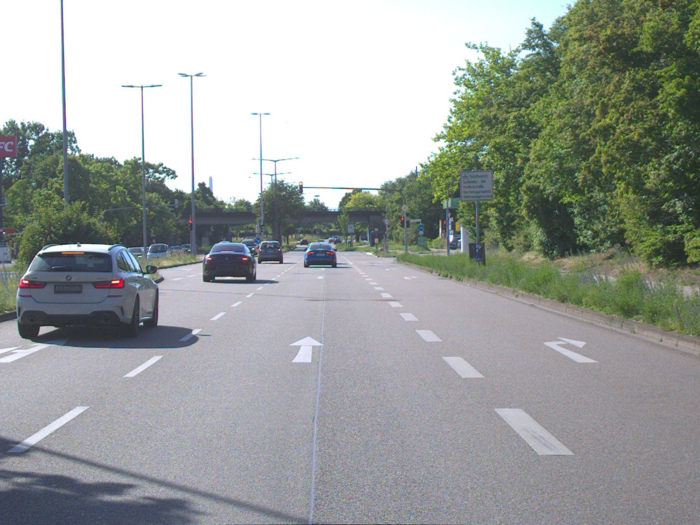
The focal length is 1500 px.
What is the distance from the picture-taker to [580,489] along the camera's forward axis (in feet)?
30.6

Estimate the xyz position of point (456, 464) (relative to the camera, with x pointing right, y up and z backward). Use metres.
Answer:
(0.75, -1.40, -10.46)

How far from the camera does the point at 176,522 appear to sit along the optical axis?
322 inches

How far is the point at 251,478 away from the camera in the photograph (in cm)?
979

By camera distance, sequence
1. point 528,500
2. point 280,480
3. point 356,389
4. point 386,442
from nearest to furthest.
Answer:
point 528,500 → point 280,480 → point 386,442 → point 356,389

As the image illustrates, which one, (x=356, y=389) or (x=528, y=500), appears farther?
(x=356, y=389)

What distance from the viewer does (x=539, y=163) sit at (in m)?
65.3

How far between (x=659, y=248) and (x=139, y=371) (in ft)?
95.3

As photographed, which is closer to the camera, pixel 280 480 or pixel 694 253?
pixel 280 480

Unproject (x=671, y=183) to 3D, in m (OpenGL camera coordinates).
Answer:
(8.73, 2.12, -40.77)

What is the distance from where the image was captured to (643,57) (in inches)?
1602

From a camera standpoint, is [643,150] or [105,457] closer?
[105,457]

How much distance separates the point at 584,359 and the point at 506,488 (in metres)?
10.1

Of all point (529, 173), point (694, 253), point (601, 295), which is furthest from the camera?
point (529, 173)

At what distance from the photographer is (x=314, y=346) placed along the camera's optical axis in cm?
2168

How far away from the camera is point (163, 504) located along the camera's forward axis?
885cm

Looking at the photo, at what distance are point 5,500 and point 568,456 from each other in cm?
407

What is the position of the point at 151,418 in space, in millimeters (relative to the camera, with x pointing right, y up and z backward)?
(-1719, -1341, -12977)

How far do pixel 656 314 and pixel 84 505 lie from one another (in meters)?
16.7

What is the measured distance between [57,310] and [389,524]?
564 inches

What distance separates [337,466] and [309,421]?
259cm

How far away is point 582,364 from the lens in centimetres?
1866

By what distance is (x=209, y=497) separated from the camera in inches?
355
